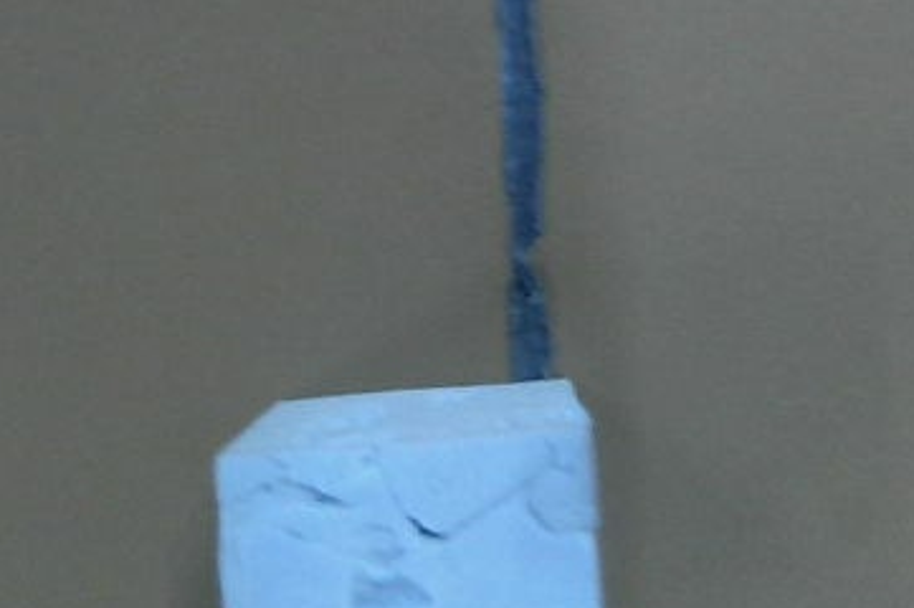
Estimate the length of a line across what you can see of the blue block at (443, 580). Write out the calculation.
Real span ~ 5.9 cm
Endpoints: (223, 599), (599, 568)
Apparent span = sqrt((599 - 223)**2 + (599 - 568)**2) = 377 px
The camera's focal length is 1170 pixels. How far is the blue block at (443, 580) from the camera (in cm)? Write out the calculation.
Depth = focal length * real span / apparent span = 1170 * 5.9 / 377 = 18.3 cm
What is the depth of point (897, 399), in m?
0.244
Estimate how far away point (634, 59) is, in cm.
24.9
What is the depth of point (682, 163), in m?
0.248
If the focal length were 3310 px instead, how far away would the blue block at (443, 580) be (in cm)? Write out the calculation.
Depth = focal length * real span / apparent span = 3310 * 5.9 / 377 = 51.8 cm
